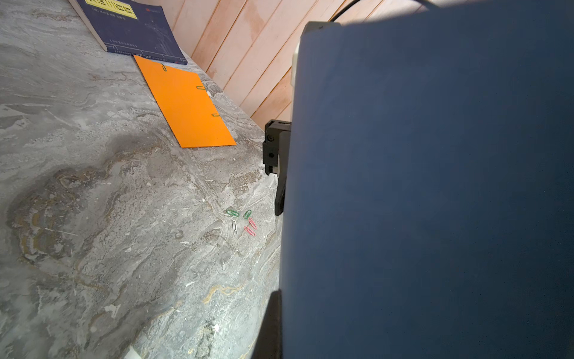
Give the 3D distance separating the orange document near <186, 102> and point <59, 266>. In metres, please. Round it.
0.34m

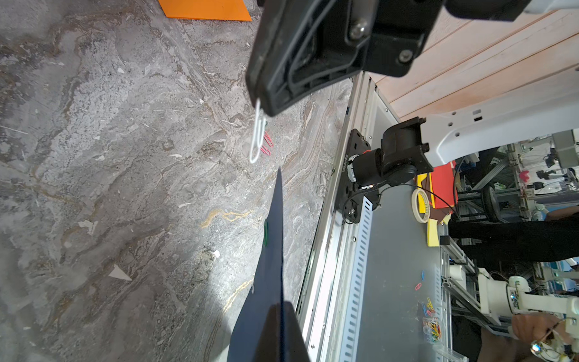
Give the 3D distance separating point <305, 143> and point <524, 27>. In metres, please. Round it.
0.53m

